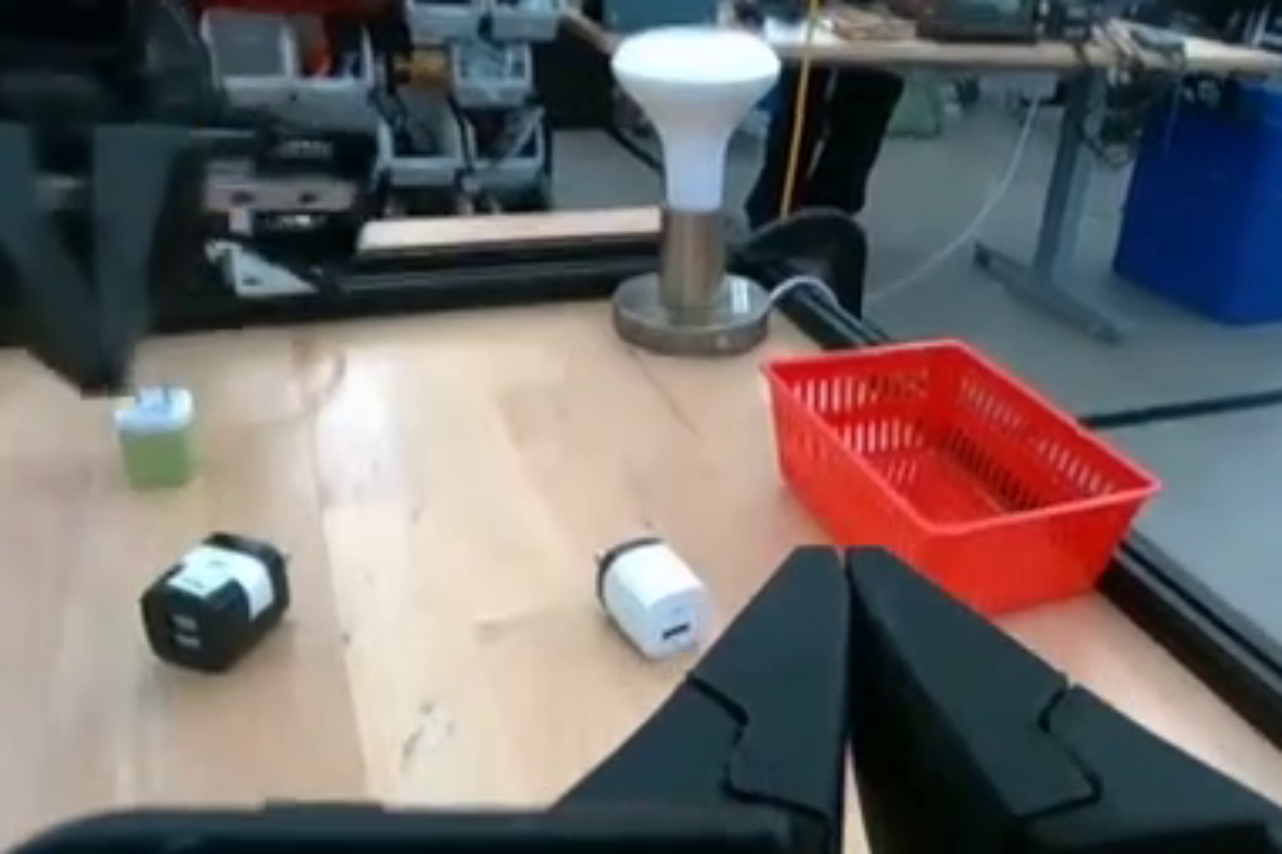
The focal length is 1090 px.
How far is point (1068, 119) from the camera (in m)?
2.894
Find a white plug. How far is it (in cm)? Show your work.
Pixel: (654, 603)
Opposite edges: (617, 621), (690, 572)
Span in pixels = sqrt((690 - 617)^2 + (621 - 572)^2) = 88 px
Actual span ≈ 3.2 cm
Depth = focal length * actual span / span in pixels = 1090 * 3.2 / 88 = 39.6 cm
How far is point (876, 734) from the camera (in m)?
0.084
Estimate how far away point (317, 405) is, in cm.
56.1
